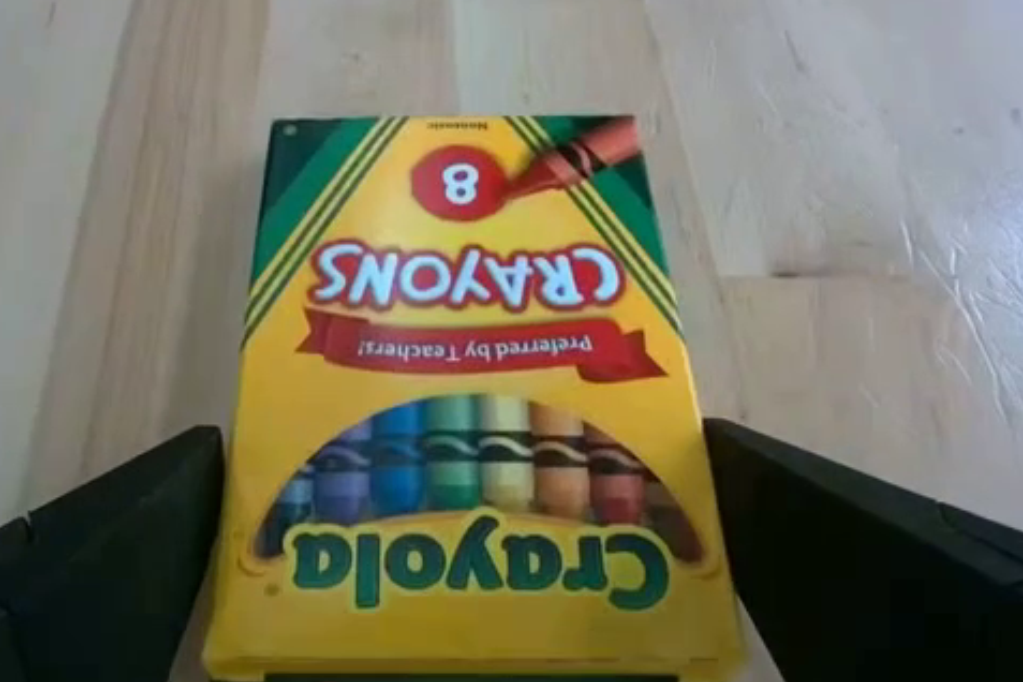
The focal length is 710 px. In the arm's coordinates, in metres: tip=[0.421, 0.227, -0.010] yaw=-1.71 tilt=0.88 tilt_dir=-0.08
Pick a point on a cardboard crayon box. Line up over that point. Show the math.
Cardboard crayon box: at (468, 532)
Going straight down, the gripper lands at: (476, 464)
Error right in the image ~ -0.001 m
Error up in the image ~ -0.013 m
Image right, in the arm's axes = (cos(yaw), sin(yaw)) = (cos(-1.71), sin(-1.71)) = (-0.139, -0.990)
Image up, in the arm's axes = (-sin(yaw), cos(yaw)) = (0.990, -0.139)
Move = error right * image right + error up * image up = -0.001 * (-0.139, -0.990) + (-0.013) * (0.990, -0.139) = (-0.013, 0.003) m
New position = tip + move = (0.421, 0.227) + (-0.013, 0.003) = (0.408, 0.230) m
Distance to move = sqrt((-0.013)**2 + 0.003**2) = 0.013 m
Lined up before moving (within 0.02 m)? 0.013 < 0.02, so yes
